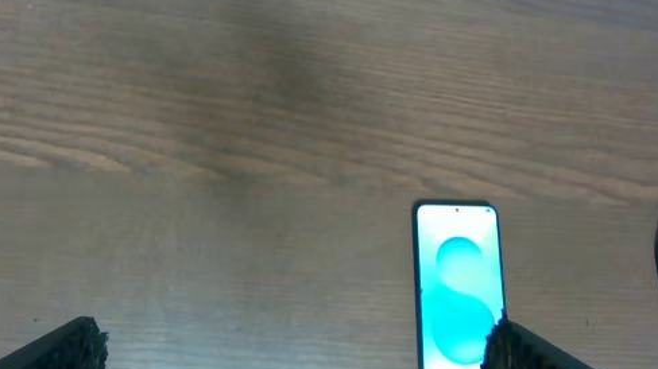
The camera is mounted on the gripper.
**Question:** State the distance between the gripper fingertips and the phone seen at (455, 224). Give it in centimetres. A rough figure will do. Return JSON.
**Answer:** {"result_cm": 30}

